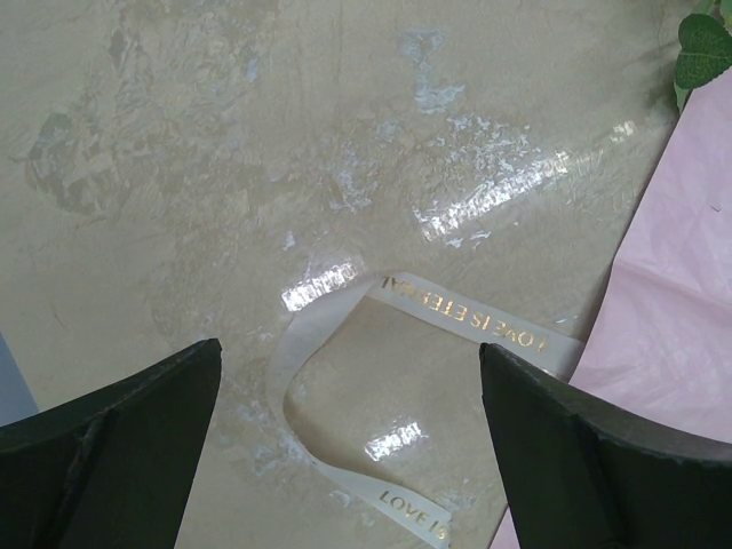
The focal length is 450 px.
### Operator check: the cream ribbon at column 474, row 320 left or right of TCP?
Right, no doubt.

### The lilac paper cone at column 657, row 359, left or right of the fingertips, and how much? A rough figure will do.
Roughly 189 mm to the right.

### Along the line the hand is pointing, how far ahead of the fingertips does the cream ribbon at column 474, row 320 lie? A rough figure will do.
91 mm from the fingertips.

